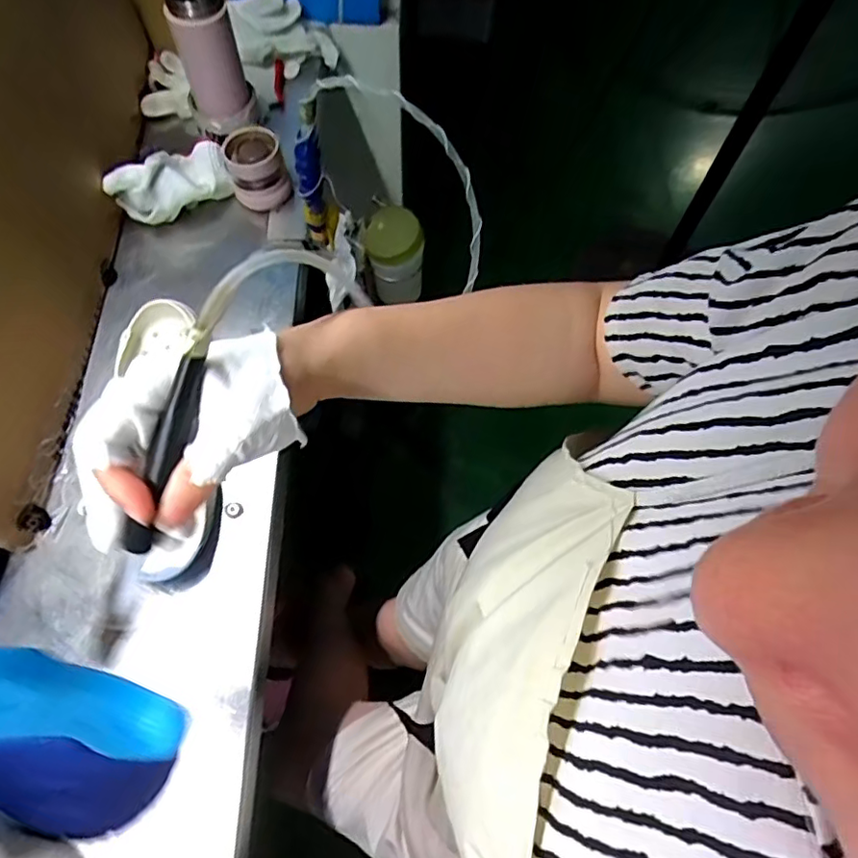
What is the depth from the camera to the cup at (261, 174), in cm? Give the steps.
Edge pixels: (243, 127), (269, 212)
True span across the line of sight ≈ 10.5 cm
Span in pixels = √((269 - 243)² + (212 - 127)²) = 89 px
Focal length ≈ 590 px
Depth = focal length · true span / span in pixels = 590 · 10.5 / 89 = 69.6 cm
